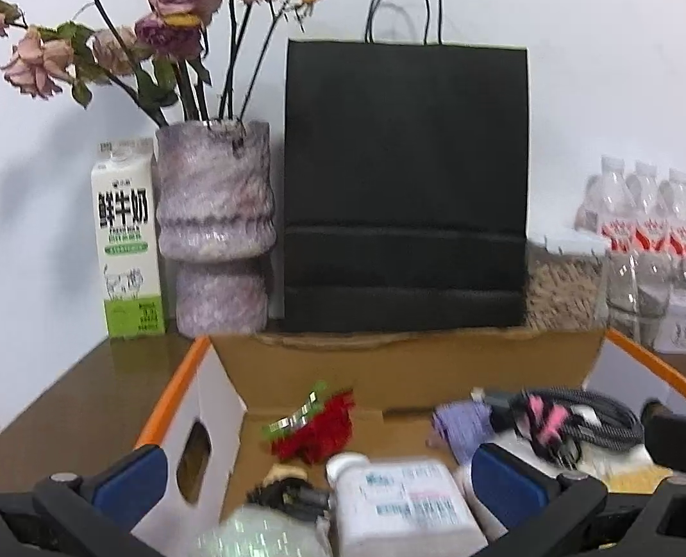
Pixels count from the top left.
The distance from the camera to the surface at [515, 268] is 0.493 m.
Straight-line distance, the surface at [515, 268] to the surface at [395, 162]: 0.169 m.
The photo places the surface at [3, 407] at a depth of 0.680 m.
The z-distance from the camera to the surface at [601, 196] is 0.545 m.
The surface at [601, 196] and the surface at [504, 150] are 0.184 m apart.
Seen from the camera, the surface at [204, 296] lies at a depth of 0.511 m.
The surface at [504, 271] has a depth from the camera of 0.495 m.
